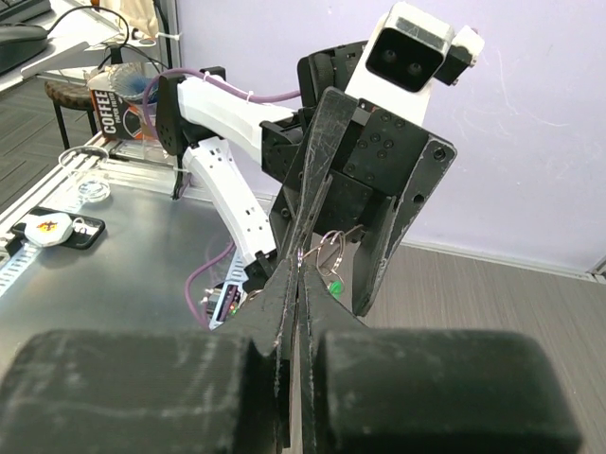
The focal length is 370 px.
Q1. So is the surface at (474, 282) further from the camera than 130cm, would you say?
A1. no

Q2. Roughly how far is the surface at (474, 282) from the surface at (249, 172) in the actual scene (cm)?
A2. 53.9cm

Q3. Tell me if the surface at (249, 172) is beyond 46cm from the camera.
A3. yes

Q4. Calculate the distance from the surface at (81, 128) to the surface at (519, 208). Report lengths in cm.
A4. 241.2cm

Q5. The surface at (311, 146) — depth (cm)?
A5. 22.7cm

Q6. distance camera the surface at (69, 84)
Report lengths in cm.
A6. 135.6cm

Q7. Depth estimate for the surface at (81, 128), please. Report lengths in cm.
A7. 225.9cm

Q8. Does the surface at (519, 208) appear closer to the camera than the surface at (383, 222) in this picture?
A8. no

